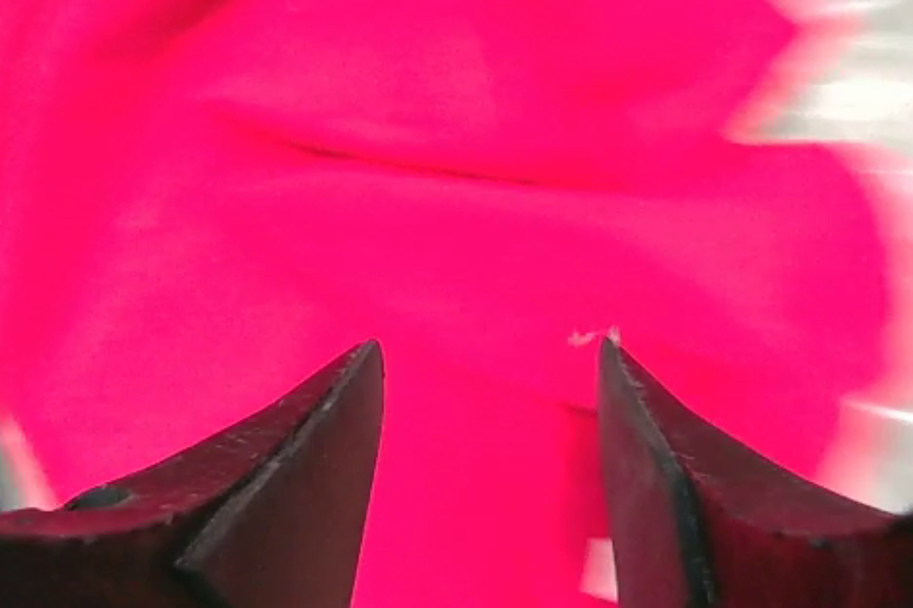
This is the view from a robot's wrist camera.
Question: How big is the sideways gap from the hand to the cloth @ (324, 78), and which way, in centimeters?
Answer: 5.6 left

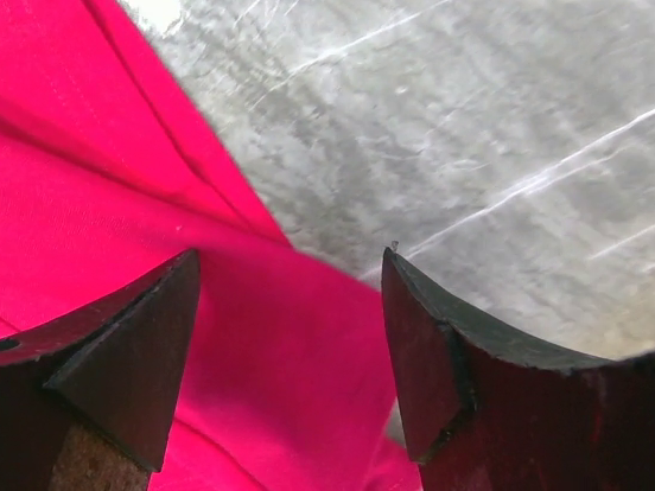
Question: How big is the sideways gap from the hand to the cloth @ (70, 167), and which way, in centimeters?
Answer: 7.0 left

